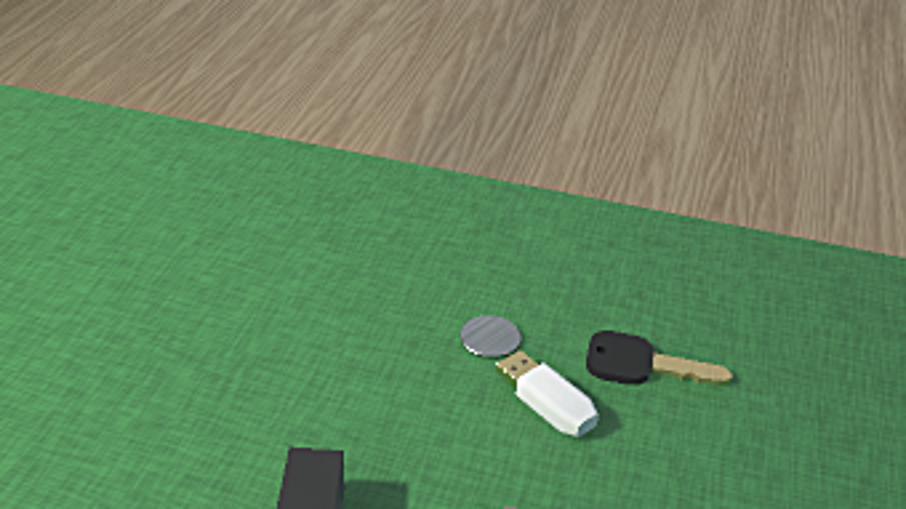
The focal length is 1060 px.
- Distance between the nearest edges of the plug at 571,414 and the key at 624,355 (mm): 16 millimetres
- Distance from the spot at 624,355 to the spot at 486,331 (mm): 52 millimetres
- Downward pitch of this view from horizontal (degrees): 38°
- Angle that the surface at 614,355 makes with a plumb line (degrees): 88°
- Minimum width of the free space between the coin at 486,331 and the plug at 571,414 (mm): 5 millimetres
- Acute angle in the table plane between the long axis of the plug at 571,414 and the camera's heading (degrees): 42°
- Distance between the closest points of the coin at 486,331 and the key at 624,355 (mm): 25 millimetres
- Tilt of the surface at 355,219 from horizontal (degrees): 0°
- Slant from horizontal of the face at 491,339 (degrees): 1°
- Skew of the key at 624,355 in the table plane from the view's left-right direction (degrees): 13°
